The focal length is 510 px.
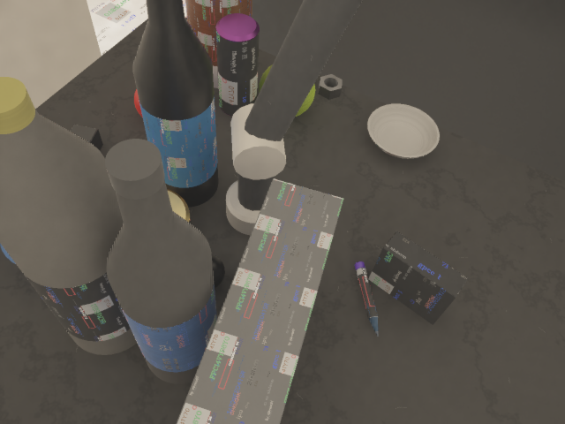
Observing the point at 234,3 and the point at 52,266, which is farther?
the point at 234,3

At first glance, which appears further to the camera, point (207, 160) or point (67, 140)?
point (207, 160)

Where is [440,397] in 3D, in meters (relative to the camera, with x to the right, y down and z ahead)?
(0.161, 0.188, 0.518)

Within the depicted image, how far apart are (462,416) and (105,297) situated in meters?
0.363

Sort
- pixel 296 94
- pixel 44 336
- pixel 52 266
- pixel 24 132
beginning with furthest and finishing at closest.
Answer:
pixel 44 336 > pixel 296 94 > pixel 52 266 > pixel 24 132

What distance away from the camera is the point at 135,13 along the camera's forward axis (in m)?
1.911

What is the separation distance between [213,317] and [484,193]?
0.418 meters

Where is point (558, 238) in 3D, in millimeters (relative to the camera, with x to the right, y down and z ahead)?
(346, 34, 639)

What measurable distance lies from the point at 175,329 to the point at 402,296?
27.6cm

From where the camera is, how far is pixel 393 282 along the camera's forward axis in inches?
21.92

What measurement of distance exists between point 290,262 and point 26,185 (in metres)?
0.191

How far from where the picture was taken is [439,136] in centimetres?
69.3

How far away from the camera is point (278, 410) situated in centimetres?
33.5

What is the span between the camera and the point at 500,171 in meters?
0.695

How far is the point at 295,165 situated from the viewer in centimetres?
67.5

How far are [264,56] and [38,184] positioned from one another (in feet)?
1.789

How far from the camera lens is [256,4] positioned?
1105mm

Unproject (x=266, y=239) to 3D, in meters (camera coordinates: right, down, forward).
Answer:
(-0.013, 0.022, 0.407)

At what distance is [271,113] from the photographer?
0.463 metres

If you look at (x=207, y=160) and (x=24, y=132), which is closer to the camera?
(x=24, y=132)

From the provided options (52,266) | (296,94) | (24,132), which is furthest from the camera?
(296,94)

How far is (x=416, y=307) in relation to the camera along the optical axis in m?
0.560

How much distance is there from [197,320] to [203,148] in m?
0.217
